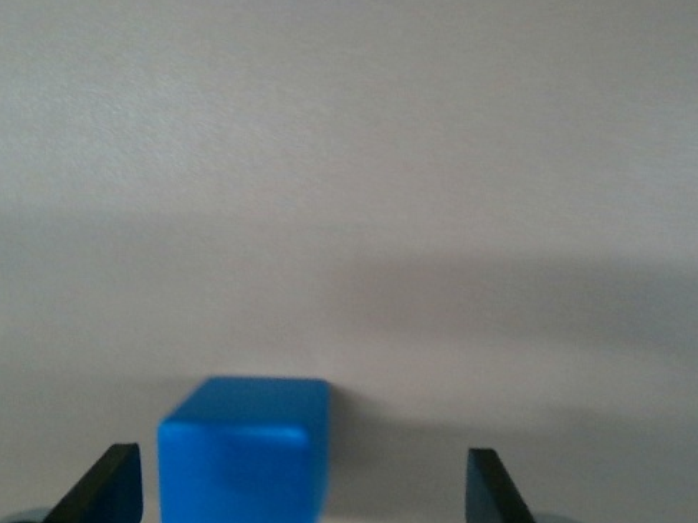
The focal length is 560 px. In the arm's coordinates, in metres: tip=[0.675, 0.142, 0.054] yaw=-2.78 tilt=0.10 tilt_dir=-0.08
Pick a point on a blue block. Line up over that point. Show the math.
Blue block: pixel (242, 486)
Spot straight below the gripper: (313, 450)
Offset right in the picture ≈ -0.022 m
Offset up in the picture ≈ -0.011 m
Picture right, in the arm's axes = (cos(yaw), sin(yaw)) = (cos(-2.78), sin(-2.78)) = (-0.935, -0.354)
Picture up, in the arm's axes = (-sin(yaw), cos(yaw)) = (0.354, -0.935)
Move = offset right · picture right + offset up · picture up = -0.022 · (-0.935, -0.354) + (-0.011) · (0.354, -0.935) = (0.017, 0.018) m
Goal = tip + move = (0.675, 0.142) + (0.017, 0.018) = (0.692, 0.160) m
Length of the move = √(0.017² + 0.018²) = 0.025 m
Lined up before moving (within 0.02 m)? 0.025 ≥ 0.02, so no
